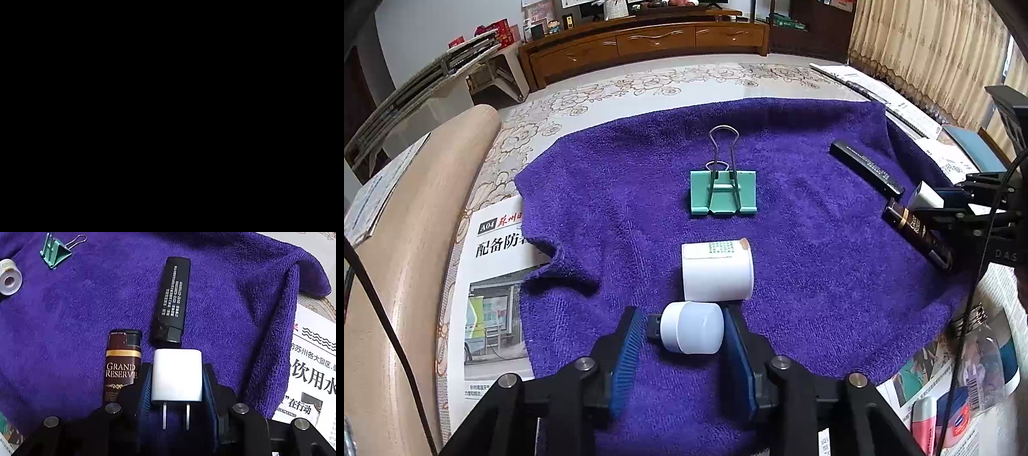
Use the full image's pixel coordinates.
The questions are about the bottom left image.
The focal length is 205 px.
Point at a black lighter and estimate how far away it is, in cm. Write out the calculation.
Position in the image: (173, 300)
Opposite edges: (157, 300), (186, 304)
Span in the image = sqrt((186 - 157)^2 + (304 - 300)^2) = 29 px
Actual span: about 2.1 cm
Distance from the camera = focal length * actual span / span in the image = 205 * 2.1 / 29 = 14.8 cm
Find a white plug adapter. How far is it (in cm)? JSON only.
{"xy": [177, 375], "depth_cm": 10.3}
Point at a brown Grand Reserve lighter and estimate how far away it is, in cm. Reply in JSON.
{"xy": [123, 364], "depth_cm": 12.1}
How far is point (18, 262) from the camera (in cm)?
18.9
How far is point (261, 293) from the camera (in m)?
0.15
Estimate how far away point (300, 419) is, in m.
0.07
